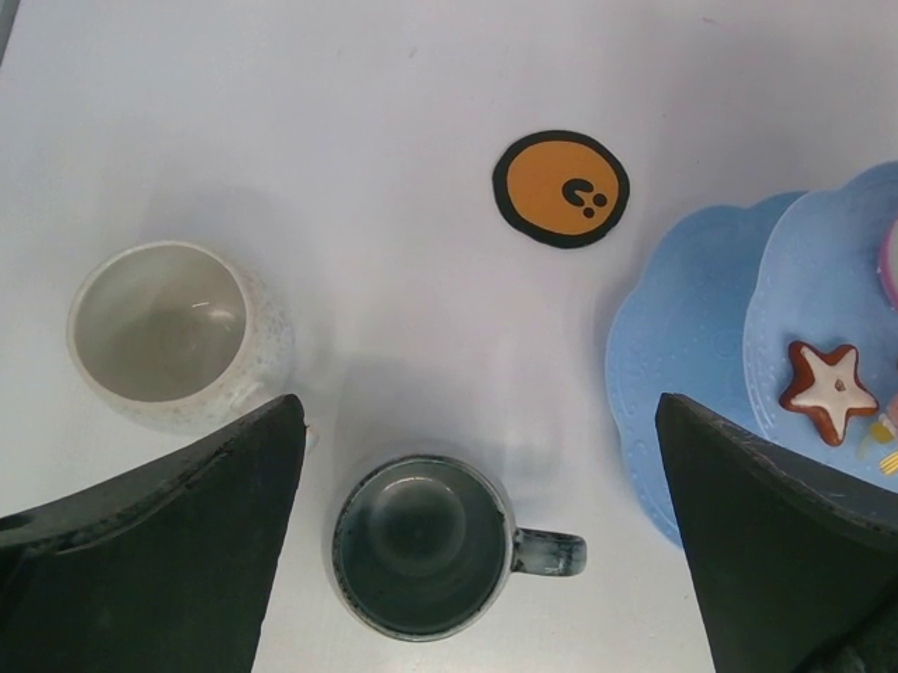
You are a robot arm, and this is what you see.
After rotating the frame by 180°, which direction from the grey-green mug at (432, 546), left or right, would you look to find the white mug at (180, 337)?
Right
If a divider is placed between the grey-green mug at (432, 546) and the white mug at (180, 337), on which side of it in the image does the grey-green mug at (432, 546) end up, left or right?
Right
